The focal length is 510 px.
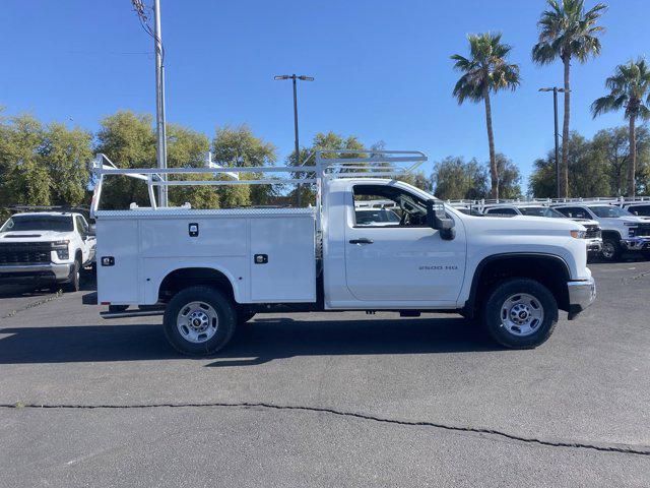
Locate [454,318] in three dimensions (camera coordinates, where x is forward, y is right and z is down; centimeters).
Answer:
(838, 211, 122)

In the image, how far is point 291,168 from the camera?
6320mm

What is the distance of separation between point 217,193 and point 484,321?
73.9 ft

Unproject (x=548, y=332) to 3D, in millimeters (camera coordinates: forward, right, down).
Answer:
(6332, 2756, 1094)

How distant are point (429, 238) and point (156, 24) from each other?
43.7 ft

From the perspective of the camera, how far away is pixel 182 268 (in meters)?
6.25

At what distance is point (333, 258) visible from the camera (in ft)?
20.5

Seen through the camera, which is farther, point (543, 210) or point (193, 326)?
point (543, 210)

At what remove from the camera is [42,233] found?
1241cm

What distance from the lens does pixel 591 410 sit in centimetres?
448

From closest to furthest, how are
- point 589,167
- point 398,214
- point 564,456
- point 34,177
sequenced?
1. point 564,456
2. point 398,214
3. point 34,177
4. point 589,167

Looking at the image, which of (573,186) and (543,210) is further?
(573,186)

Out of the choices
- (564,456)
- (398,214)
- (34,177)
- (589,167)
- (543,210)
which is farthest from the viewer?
(589,167)

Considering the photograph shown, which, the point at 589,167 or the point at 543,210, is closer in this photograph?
the point at 543,210

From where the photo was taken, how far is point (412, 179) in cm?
3794

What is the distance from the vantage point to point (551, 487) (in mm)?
3270

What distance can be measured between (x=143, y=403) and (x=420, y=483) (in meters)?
2.77

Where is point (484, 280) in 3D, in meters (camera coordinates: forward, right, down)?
(6.59, 2.05, 0.46)

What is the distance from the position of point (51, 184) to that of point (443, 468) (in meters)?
22.7

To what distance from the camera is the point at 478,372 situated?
18.2 ft

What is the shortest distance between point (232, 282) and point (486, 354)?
3217mm

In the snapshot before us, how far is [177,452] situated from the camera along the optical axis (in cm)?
382

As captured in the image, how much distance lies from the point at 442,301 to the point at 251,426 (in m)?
3.00
